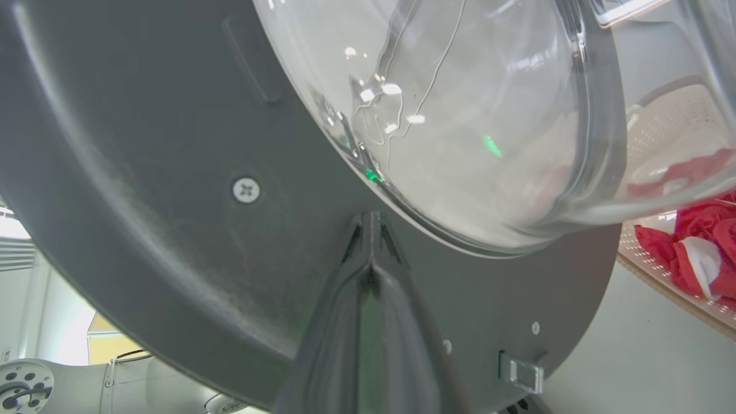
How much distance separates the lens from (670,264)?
0.327 metres

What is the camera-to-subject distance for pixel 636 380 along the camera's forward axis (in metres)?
0.435

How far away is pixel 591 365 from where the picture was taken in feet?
1.606

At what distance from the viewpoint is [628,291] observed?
462 millimetres

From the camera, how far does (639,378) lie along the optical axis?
0.432m

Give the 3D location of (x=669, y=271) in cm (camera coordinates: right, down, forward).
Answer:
(36.9, 8.2, 32.5)

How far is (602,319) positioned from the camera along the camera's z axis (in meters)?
0.488

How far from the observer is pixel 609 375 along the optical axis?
46.6 cm

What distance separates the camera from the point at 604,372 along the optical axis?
47.4 cm

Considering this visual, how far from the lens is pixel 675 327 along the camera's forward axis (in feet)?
1.332

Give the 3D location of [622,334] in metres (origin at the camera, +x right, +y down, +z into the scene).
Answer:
(0.437, 0.222, 0.461)
